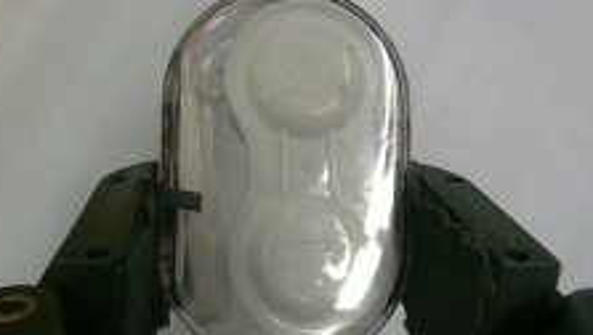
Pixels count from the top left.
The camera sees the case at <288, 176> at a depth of 8.2cm.
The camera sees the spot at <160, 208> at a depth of 8.6cm.
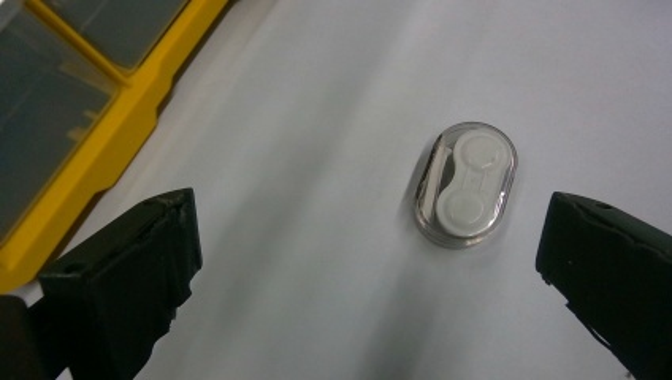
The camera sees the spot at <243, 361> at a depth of 16.8cm.
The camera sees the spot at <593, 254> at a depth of 7.4cm.
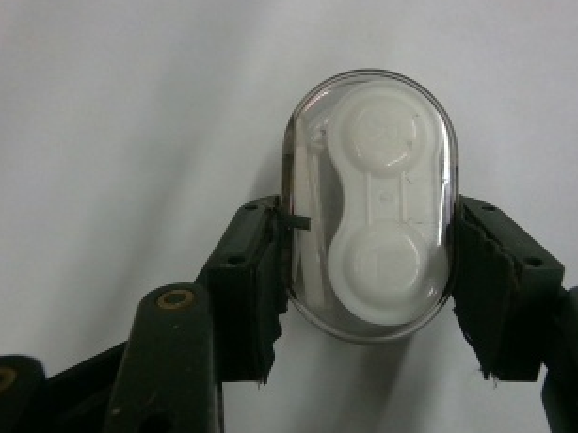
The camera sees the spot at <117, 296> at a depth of 13.3cm.
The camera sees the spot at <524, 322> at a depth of 6.7cm.
